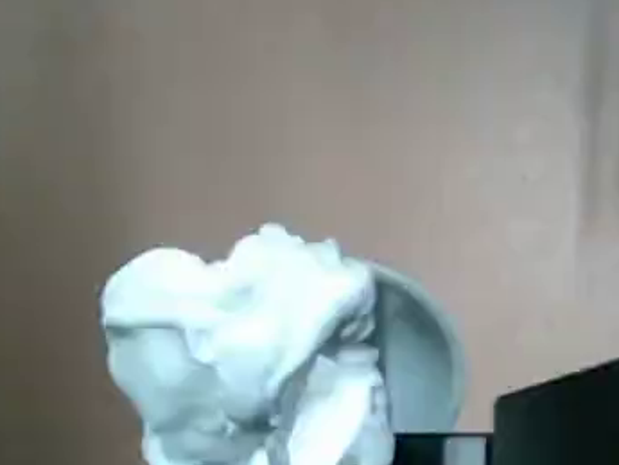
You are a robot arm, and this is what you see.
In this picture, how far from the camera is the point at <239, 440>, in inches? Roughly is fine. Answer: Looks like 6 inches.
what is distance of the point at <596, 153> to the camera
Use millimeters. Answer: 391 millimeters, roughly.
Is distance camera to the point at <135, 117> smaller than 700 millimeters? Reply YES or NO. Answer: YES
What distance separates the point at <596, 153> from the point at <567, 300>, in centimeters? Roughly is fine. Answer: It's about 9 centimeters.
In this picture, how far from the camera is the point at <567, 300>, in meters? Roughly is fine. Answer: Roughly 0.41 meters from the viewpoint.
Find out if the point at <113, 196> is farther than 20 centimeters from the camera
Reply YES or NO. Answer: YES
